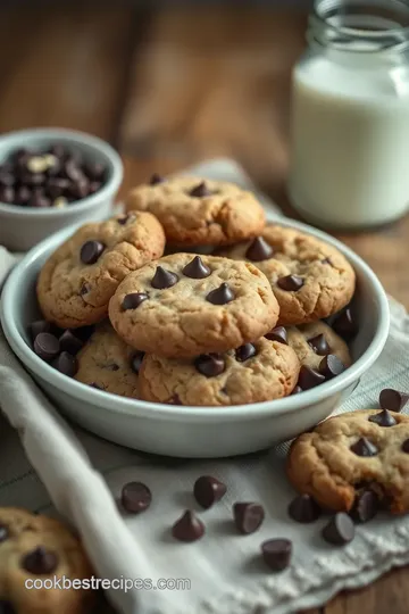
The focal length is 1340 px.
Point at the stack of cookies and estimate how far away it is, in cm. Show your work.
Location: (195, 300)
Edge pixels: (39, 293), (348, 307)
Span in pixels = √((348 − 39)² + (307 − 293)²) = 309 px
Real span ≈ 12.8 cm
Depth = focal length × real span ÷ span in pixels = 1340 × 12.8 ÷ 309 = 55.5 cm
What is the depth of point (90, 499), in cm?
48.5
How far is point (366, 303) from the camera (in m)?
0.587
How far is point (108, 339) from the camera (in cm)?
55.6
